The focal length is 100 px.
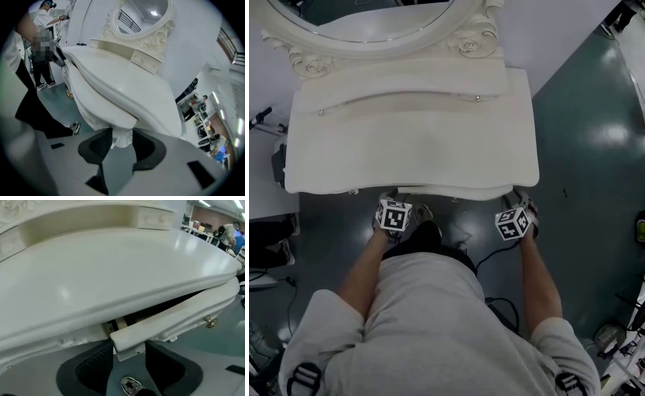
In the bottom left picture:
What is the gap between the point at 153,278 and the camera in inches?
3.90

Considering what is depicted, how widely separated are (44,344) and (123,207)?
42.6 centimetres

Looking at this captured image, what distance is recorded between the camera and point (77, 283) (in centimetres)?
9.4

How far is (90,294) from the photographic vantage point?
0.084 meters

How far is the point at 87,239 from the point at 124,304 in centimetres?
20.3

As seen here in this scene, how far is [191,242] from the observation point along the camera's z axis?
198 mm

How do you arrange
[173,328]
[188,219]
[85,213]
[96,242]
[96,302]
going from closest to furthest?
1. [96,302]
2. [173,328]
3. [96,242]
4. [85,213]
5. [188,219]

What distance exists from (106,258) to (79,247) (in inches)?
3.10

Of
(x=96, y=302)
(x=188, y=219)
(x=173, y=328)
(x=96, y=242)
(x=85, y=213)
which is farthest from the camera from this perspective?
(x=188, y=219)

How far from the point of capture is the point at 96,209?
256mm

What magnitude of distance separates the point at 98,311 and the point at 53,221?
391mm

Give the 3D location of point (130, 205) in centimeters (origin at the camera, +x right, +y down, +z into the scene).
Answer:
(2.2, -28.2, 21.9)

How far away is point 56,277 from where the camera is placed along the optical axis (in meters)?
0.104

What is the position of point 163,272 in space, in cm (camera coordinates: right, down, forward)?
(5.0, -3.2, 10.8)

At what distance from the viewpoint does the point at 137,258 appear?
129mm

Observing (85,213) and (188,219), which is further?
(188,219)

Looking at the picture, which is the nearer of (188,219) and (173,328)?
(173,328)

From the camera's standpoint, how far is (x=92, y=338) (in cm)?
13.6

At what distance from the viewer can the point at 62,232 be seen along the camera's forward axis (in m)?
0.282

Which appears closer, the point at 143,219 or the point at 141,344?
the point at 141,344

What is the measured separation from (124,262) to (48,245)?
0.223m

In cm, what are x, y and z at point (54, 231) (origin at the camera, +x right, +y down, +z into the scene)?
(-25.3, -23.8, 26.6)

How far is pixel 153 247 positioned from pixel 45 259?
0.194 metres
